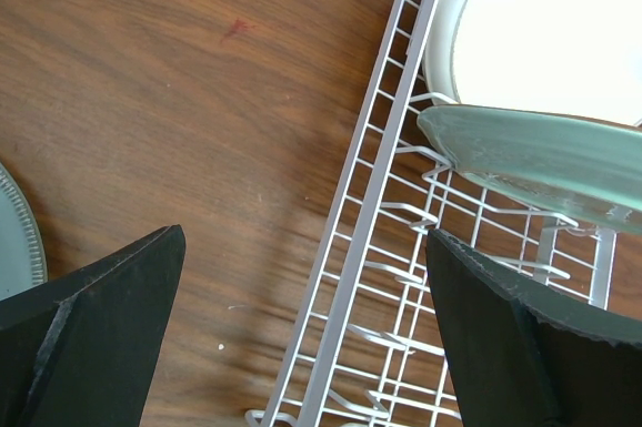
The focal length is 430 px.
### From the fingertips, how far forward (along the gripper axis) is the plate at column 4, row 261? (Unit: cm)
2.9 cm.

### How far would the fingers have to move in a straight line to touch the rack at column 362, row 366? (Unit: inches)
8.7 in.

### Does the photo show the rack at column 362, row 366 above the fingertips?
No.

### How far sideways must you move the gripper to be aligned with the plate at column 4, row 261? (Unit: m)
0.153 m to the left.

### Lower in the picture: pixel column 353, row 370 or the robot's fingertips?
Pixel column 353, row 370.

